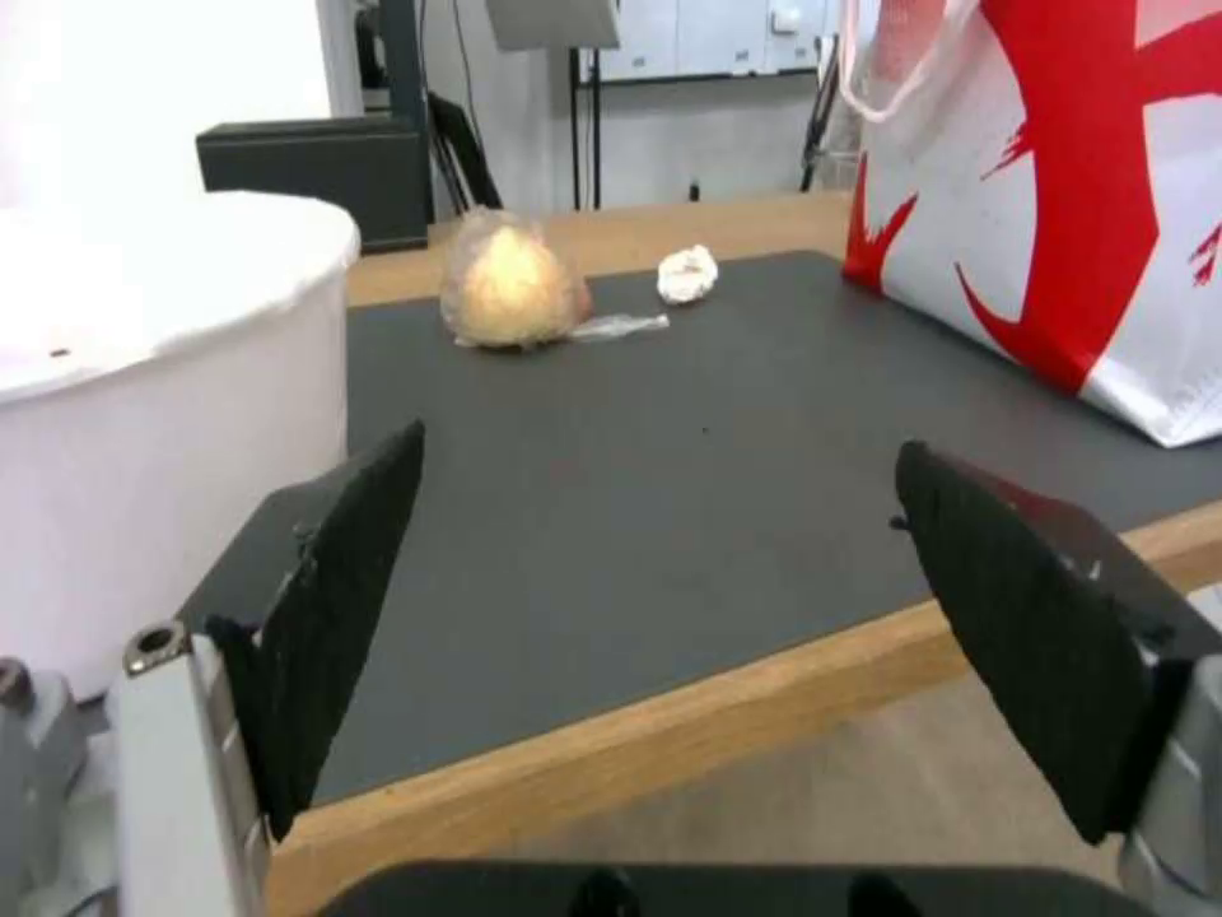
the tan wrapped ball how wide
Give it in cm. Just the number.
9.9
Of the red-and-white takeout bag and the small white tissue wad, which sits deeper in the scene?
small white tissue wad
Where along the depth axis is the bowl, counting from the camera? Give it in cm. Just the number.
17.6
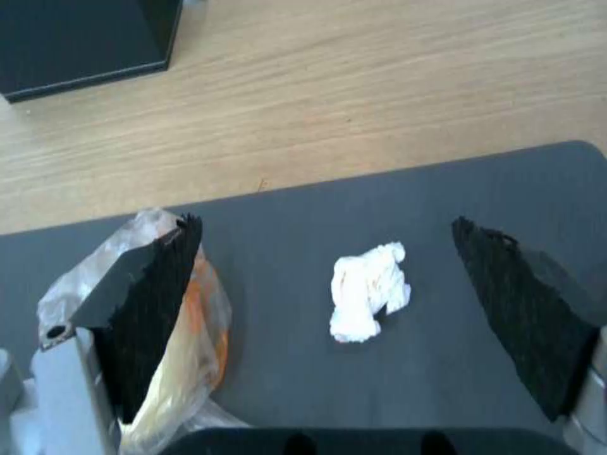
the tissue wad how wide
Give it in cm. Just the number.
4.9
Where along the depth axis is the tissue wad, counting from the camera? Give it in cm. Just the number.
18.9
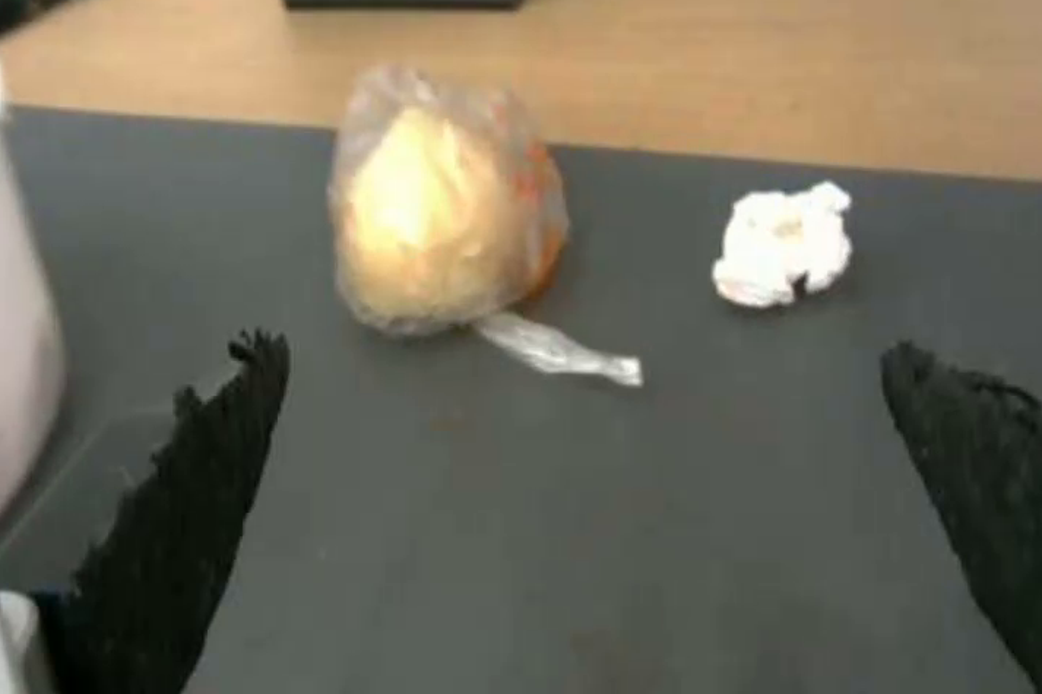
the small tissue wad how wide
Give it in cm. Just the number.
4.9
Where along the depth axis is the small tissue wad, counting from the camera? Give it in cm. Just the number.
28.6
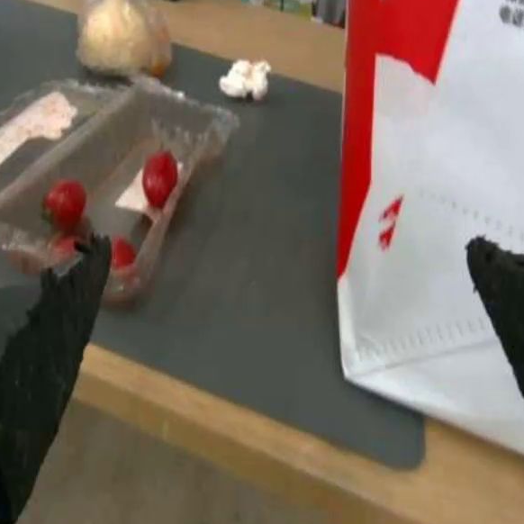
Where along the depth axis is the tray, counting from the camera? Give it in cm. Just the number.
33.5
